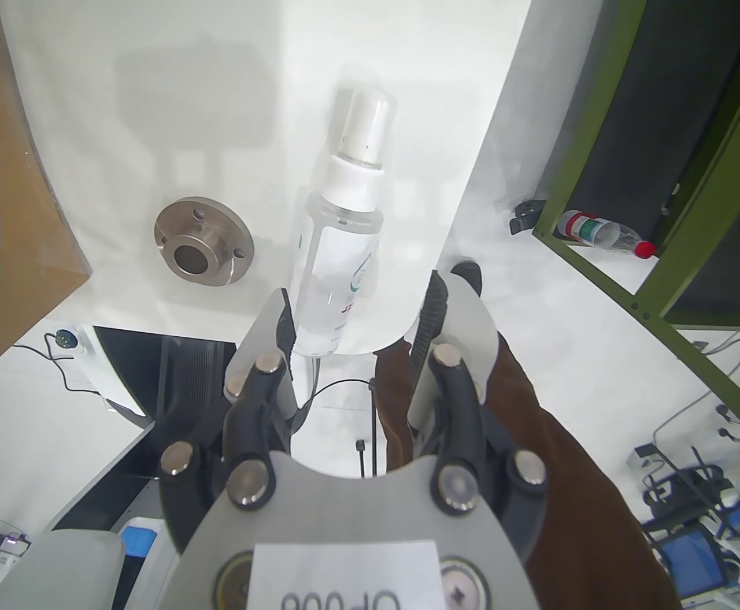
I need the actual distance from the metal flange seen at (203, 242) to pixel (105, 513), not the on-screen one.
About 71.5 cm.
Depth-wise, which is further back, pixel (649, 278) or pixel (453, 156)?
Pixel (649, 278) lies farther out.
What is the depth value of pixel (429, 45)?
It's 11.3 cm away.
